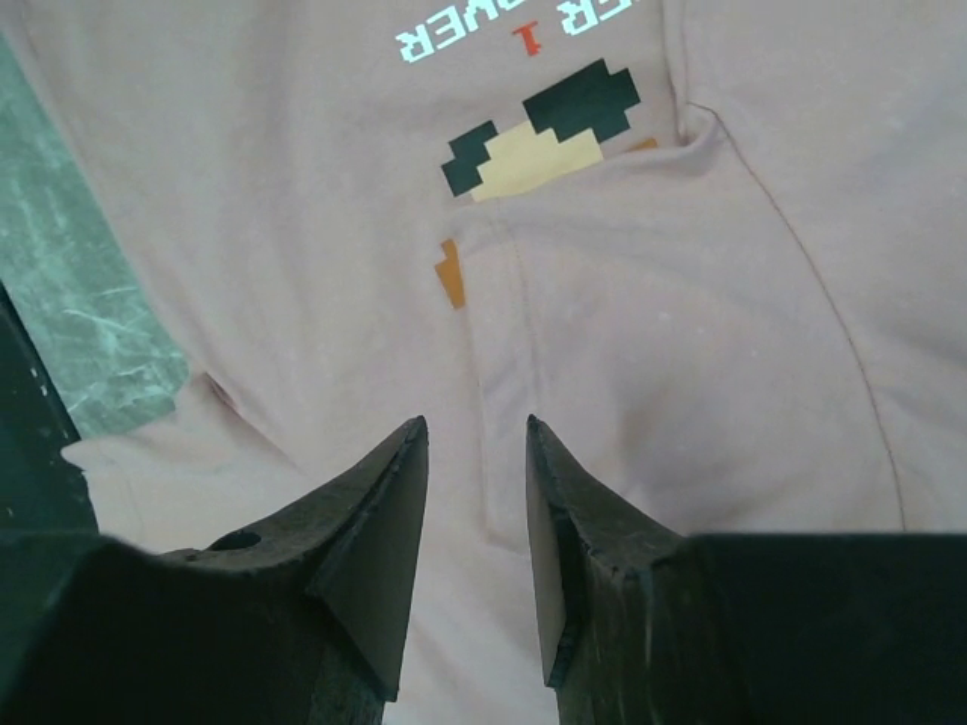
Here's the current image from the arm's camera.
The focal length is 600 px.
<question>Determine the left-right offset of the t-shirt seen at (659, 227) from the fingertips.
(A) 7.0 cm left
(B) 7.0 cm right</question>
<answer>(B)</answer>
